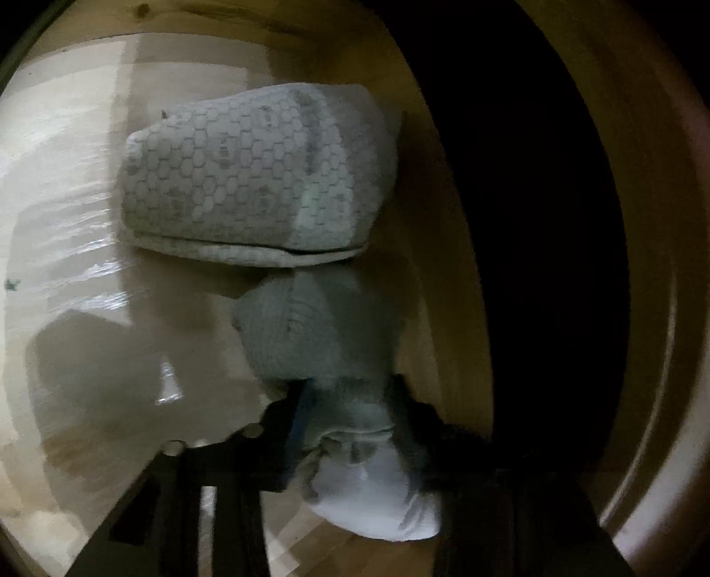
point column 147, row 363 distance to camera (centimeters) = 7.5
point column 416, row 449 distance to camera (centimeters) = 7.0
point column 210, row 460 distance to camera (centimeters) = 6.1
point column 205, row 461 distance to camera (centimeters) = 6.0
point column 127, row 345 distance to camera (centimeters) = 7.0
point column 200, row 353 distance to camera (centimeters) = 9.2
